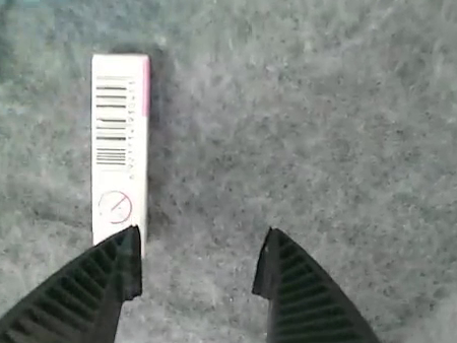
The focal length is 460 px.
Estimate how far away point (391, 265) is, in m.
0.155
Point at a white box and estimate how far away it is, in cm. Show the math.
Position in the image: (120, 145)
Opposite edges: (91, 155), (147, 155)
Apparent span = 147 - 91 = 56 px
True span ≈ 1.7 cm
Depth = focal length · true span / apparent span = 460 · 1.7 / 56 = 14.0 cm
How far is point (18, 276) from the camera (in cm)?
15.7
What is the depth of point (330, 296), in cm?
10.2
